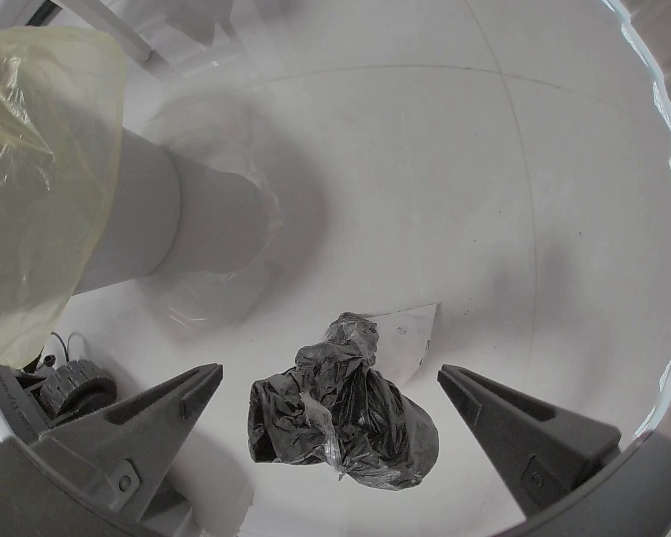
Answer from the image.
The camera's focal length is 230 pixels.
The 3D distance between point [479, 324] and point [344, 257] comes to 171 millimeters.
The depth of point [479, 324] is 236 millimeters.
The camera sees point [214, 313] at a depth of 250 millimeters.
Between point [214, 313] and point [380, 89], the distance is 316 millimeters.
Point [380, 89] appears at a camera distance of 213 millimeters.
Along the camera's viewing axis, point [235, 231] is 239 millimeters out.
In camera coordinates, point [257, 300] has a depth of 245 millimeters.
